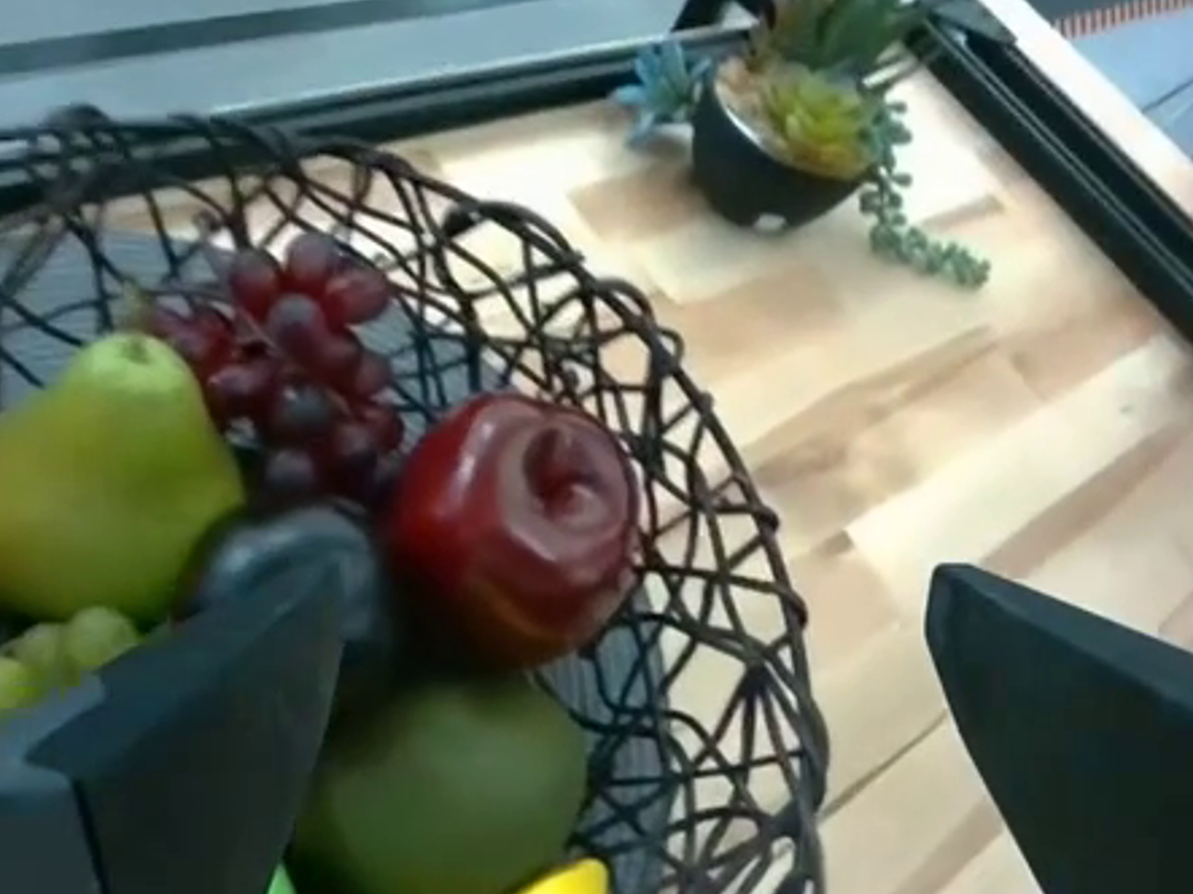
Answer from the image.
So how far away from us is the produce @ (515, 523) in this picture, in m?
About 0.224 meters.
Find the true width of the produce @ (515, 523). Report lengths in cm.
Around 7.0 centimeters across.
